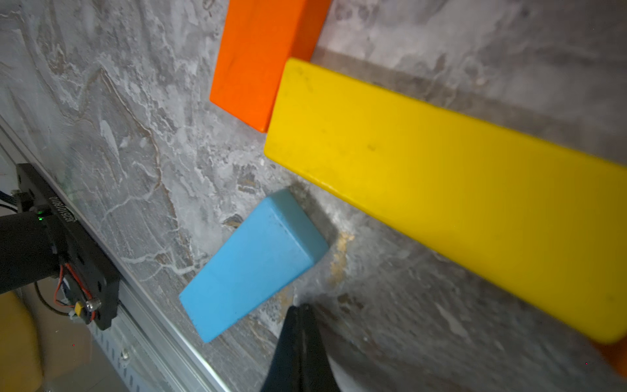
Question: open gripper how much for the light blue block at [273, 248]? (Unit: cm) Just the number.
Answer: 2.7

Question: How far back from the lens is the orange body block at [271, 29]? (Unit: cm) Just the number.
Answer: 6.5

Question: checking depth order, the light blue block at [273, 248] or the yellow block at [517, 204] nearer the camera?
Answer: yellow block

